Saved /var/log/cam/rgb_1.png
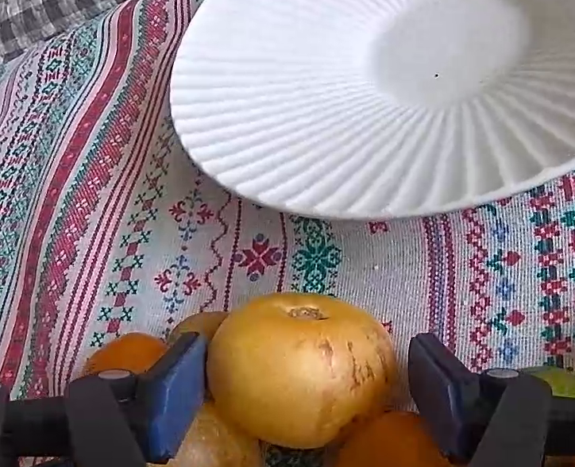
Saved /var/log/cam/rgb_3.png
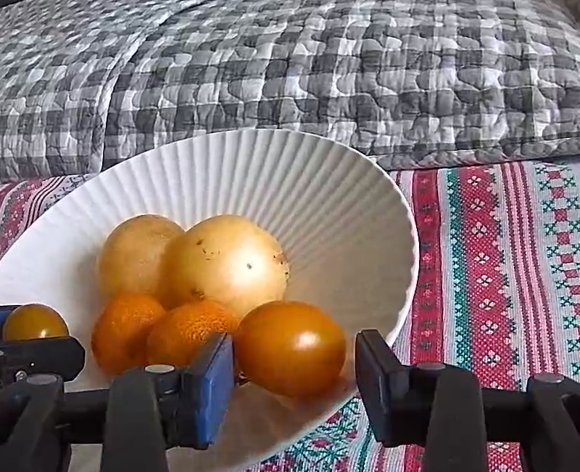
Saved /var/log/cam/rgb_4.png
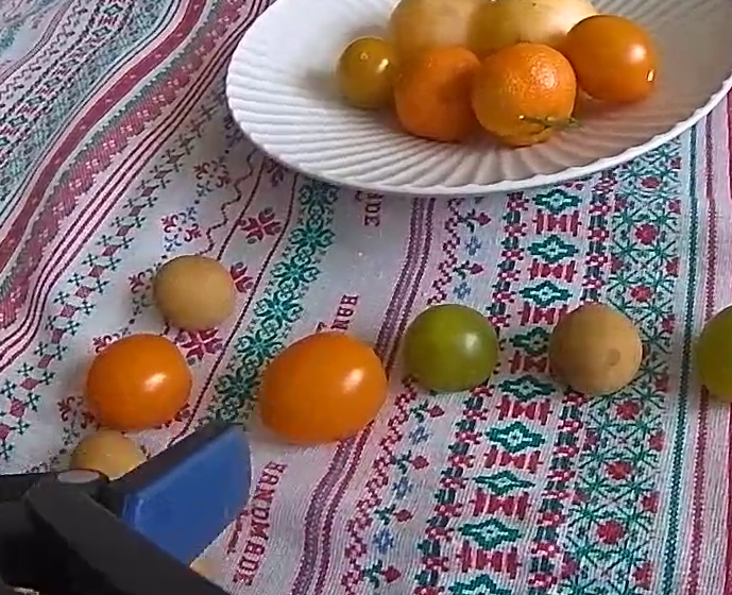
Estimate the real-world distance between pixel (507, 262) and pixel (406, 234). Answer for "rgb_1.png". 3.5 cm
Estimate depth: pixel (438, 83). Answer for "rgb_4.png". 28.7 cm
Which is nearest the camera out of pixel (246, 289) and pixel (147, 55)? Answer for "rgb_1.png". Pixel (246, 289)
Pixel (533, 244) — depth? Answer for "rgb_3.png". 24.1 cm
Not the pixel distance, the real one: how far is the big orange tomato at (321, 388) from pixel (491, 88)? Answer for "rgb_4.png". 12.2 cm
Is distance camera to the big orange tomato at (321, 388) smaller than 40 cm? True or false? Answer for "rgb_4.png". True
